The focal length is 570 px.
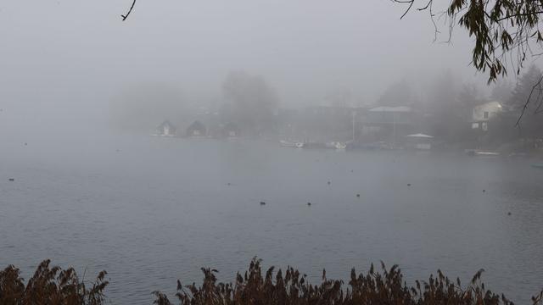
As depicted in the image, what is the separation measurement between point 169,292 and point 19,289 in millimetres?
9938

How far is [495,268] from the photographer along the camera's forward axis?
910 inches

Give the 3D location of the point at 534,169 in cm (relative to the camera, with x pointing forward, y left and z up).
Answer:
(7225, -3315, -209)

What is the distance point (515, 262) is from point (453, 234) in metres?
7.23

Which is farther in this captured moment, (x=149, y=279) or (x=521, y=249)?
(x=521, y=249)

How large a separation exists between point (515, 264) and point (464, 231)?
861 centimetres

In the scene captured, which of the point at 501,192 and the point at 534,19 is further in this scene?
the point at 501,192

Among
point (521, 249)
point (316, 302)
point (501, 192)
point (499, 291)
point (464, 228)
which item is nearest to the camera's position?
point (316, 302)

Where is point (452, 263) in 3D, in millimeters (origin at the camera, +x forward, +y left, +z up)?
(24375, -7716, -4752)

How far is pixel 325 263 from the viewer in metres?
23.6

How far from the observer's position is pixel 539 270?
23.0m

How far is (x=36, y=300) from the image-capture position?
8.75m

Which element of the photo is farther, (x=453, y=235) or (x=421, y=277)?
(x=453, y=235)

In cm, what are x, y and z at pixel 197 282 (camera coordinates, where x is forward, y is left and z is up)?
(1992, 258, -453)

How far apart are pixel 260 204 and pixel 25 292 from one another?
32125 millimetres

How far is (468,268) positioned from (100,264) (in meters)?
14.9

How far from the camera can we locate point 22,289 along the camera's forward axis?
9.36m

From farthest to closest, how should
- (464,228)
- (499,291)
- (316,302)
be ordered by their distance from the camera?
(464,228) > (499,291) > (316,302)

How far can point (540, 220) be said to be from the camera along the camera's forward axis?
1417 inches

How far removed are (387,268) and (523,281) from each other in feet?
16.4

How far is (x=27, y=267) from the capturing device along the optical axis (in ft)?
68.9

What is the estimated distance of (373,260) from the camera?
24.3 meters

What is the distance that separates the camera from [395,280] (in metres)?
9.70
